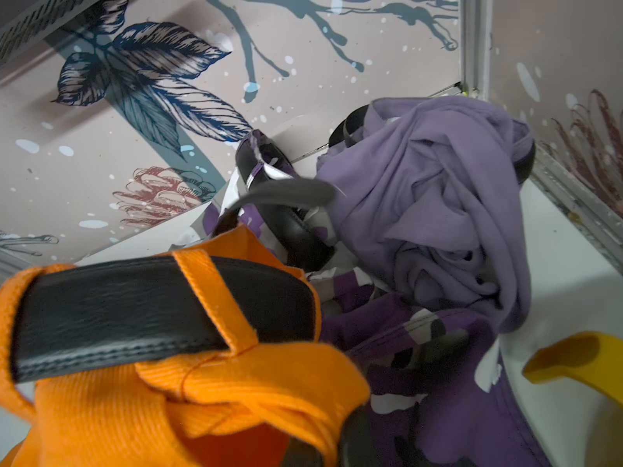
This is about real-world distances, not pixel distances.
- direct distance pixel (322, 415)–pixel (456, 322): 18.3 cm.
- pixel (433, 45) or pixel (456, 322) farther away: Pixel (433, 45).
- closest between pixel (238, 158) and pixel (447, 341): Pixel (447, 341).
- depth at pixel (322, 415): 6.6 cm.
